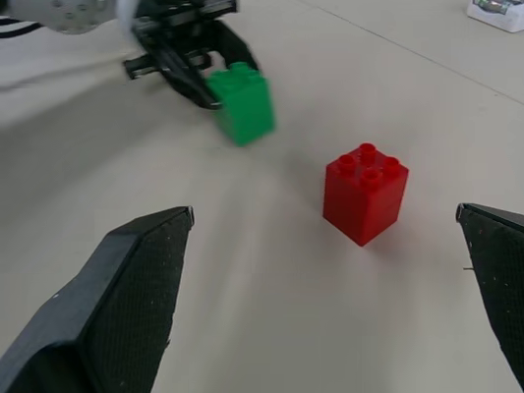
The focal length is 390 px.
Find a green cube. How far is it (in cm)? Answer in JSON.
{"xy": [246, 115], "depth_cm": 25.5}
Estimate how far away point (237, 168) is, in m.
0.249
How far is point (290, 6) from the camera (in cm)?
48.6
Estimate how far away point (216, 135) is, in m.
0.277
